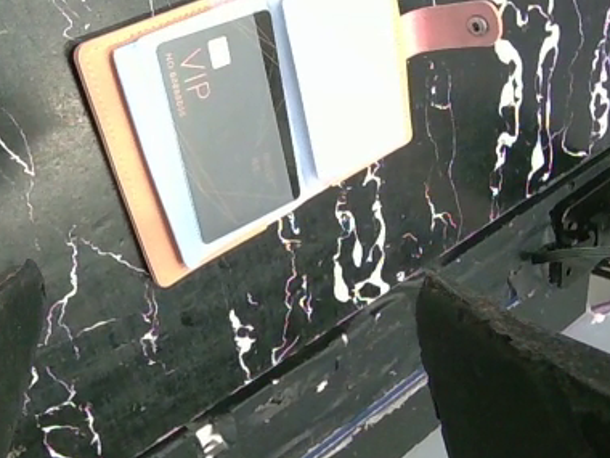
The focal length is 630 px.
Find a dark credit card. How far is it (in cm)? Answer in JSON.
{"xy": [222, 76], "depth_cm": 24.8}
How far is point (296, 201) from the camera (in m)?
0.289
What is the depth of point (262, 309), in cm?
30.6
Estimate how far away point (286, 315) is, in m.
0.317
